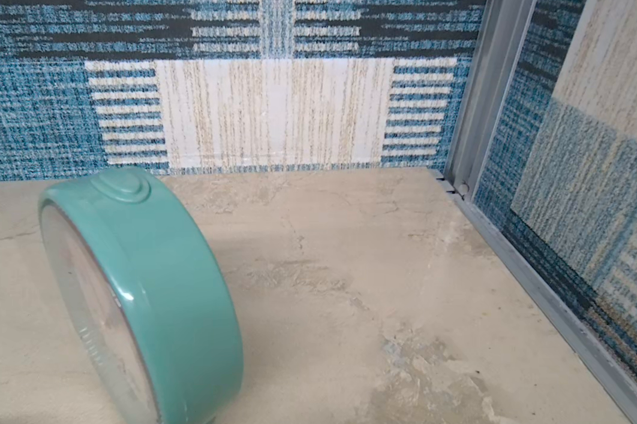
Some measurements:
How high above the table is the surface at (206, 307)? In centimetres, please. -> The surface at (206, 307) is 9.7 centimetres above the table.
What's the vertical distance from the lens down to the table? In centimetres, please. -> The lens's height over the table is 20.7 centimetres.
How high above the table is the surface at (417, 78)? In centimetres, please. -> The surface at (417, 78) is 8.3 centimetres above the table.
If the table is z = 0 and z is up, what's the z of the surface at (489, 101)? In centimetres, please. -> Relative to the table, the height of the surface at (489, 101) is 6.8 centimetres.
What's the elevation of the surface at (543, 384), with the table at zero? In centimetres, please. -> Measured up from the table, the surface at (543, 384) is at 0.0 centimetres.
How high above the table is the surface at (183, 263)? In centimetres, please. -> The surface at (183, 263) is 11.1 centimetres above the table.
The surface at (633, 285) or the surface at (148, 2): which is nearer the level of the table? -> Of the surface at (633, 285) and the surface at (148, 2), the surface at (633, 285) is lower.
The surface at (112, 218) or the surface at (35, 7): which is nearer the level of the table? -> The one that's lower is the surface at (112, 218).
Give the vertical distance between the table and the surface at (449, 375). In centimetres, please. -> Measured up from the table, the surface at (449, 375) is at 0.0 centimetres.
